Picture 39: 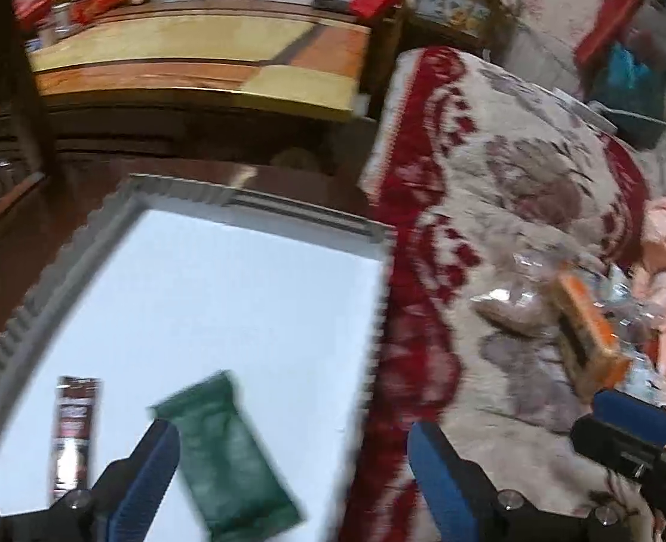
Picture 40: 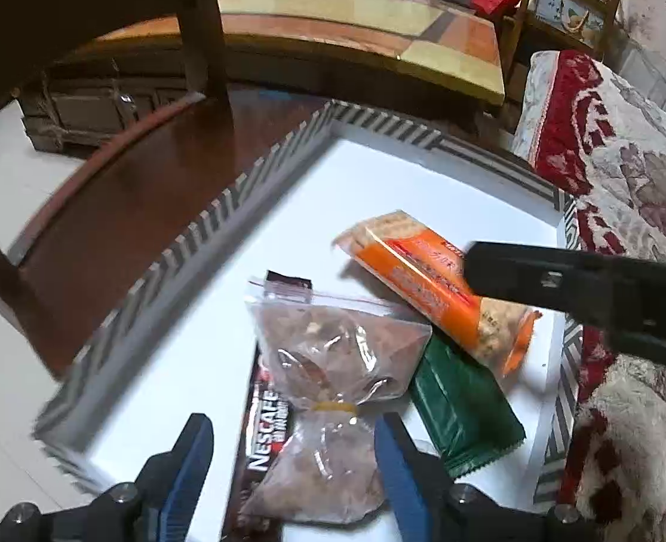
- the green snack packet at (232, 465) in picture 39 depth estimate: 0.167 m.
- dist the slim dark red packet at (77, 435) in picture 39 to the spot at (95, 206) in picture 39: 0.234 m.
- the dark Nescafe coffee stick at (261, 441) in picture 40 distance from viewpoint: 0.148 m.
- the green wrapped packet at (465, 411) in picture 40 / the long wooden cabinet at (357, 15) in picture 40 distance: 0.782 m.
